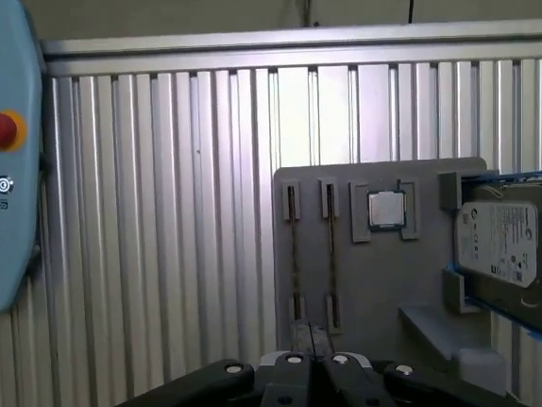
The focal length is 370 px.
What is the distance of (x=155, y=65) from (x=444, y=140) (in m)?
0.295

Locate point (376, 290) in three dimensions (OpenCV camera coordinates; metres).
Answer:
(0.103, 0.085, 0.360)

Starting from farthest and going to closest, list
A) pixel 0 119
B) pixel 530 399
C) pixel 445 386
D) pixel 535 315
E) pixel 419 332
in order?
pixel 530 399
pixel 0 119
pixel 419 332
pixel 535 315
pixel 445 386

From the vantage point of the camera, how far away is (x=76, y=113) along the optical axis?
1.262ft

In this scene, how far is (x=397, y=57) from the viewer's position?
0.362 m

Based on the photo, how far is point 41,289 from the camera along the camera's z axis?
387mm

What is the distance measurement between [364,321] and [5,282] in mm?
344

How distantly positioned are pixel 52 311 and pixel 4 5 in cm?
29.4

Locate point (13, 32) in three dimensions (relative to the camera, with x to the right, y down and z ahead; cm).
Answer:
(-23.1, -15.3, 34.4)

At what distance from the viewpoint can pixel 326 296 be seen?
1.182 feet

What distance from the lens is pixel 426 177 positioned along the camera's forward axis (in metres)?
0.355

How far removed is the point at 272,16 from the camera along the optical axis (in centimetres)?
46.2

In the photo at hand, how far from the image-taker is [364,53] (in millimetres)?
364

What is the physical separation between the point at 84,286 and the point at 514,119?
1.515 feet

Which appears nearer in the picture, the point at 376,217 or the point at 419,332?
the point at 419,332

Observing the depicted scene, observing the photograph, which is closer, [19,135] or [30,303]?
[19,135]

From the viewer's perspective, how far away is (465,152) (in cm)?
35.9

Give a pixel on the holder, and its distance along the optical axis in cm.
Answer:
(357, 288), 36.1 cm

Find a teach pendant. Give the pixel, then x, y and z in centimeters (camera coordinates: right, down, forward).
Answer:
[3,156], at (-24.5, -4.3, 34.7)
